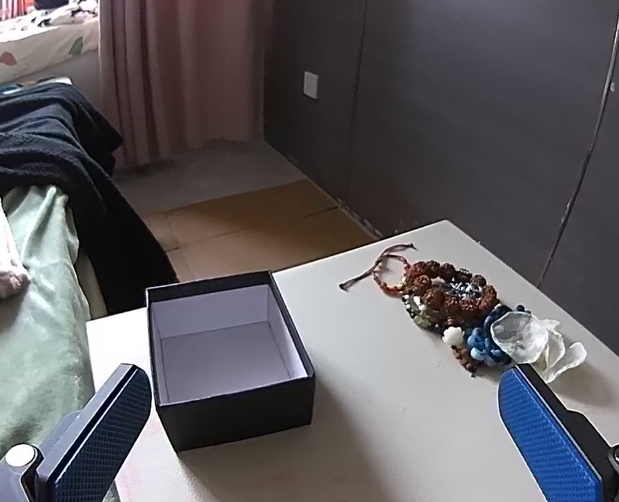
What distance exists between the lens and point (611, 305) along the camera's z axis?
0.62 metres

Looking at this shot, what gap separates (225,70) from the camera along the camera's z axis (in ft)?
4.98

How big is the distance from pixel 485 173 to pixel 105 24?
130.7 centimetres

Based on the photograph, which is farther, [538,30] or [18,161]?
[538,30]

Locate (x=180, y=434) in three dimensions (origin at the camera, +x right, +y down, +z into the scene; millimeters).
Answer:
(-85, 120, 244)

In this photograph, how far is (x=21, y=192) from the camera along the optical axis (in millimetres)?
533

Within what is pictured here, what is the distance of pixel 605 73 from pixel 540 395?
0.71m

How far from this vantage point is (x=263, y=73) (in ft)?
5.46

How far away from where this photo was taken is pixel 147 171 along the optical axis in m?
1.59

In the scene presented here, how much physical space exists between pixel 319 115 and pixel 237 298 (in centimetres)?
116.7

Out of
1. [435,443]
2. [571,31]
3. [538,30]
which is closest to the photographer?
[435,443]

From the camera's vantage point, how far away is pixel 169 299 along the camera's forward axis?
0.32 m

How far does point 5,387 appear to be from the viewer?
0.27 meters

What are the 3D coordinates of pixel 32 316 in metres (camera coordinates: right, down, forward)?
(-0.281, 0.067, 0.349)

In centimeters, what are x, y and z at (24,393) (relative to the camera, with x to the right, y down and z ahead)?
(-23.8, 11.9, 27.1)

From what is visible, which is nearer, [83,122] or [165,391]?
[165,391]

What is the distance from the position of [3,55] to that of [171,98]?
737 mm

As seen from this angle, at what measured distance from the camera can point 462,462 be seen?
0.26m

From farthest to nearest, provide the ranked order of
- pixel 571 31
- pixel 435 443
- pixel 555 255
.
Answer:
1. pixel 555 255
2. pixel 571 31
3. pixel 435 443

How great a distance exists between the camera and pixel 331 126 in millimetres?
1339

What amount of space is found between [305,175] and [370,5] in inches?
29.01

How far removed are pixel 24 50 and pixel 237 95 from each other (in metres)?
0.91

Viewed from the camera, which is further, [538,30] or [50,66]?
[50,66]
